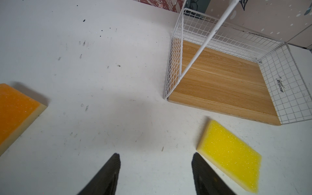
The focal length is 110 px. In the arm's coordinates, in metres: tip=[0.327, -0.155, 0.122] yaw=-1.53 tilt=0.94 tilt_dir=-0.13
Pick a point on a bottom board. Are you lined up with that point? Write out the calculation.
Bottom board: pixel (219, 81)
Going straight down, the gripper lands at: (140, 155)
Offset right in the image ≈ 0.194 m
Offset up in the image ≈ 0.158 m
Image right, in the arm's axes = (cos(yaw), sin(yaw)) = (cos(-1.53), sin(-1.53)) = (0.041, -0.999)
Image up, in the arm's axes = (-sin(yaw), cos(yaw)) = (0.999, 0.041)
Move = offset right × image right + offset up × image up = 0.194 × (0.041, -0.999) + 0.158 × (0.999, 0.041) = (0.166, -0.187) m
Goal = tip + move = (0.327, -0.155) + (0.166, -0.187) = (0.493, -0.342) m
Length of the move = √(0.166² + (-0.187)²) = 0.250 m
Lined up (within 0.02 m)? 0.250 ≥ 0.02, so no
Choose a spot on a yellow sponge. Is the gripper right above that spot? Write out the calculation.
Yellow sponge: pixel (231, 155)
Going straight down, the gripper lands at: (140, 155)
Offset right in the image ≈ 0.170 m
Offset up in the image ≈ -0.002 m
Image right, in the arm's axes = (cos(yaw), sin(yaw)) = (cos(-1.53), sin(-1.53)) = (0.041, -0.999)
Image up, in the arm's axes = (-sin(yaw), cos(yaw)) = (0.999, 0.041)
Move = offset right × image right + offset up × image up = 0.170 × (0.041, -0.999) + (-0.002) × (0.999, 0.041) = (0.005, -0.170) m
Goal = tip + move = (0.327, -0.155) + (0.005, -0.170) = (0.332, -0.325) m
Length of the move = √(0.005² + (-0.170)²) = 0.170 m
Lined up (within 0.02 m)? 0.170 ≥ 0.02, so no
